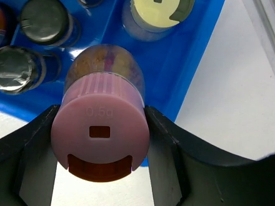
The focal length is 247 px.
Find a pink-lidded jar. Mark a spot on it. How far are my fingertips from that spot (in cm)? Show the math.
Where the fingertips would meet: at (102, 111), depth ≈ 14.9 cm
Pink-lidded jar: at (99, 134), depth ≈ 11.2 cm
Ahead = object depth − fingertip depth = 11.2 − 14.9 = -3.7 cm
Right of the fingertips ≈ -0.1 cm
Down from the fingertips ≈ 0.6 cm
Distance = √(ahead² + right² + down²) = √((-3.7)² + (-0.1)² + 0.6²) = 3.7 cm
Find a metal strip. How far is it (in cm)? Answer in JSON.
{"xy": [270, 15], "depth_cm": 30.7}
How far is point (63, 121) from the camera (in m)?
0.111
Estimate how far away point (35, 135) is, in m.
0.098
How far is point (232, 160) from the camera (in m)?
0.066
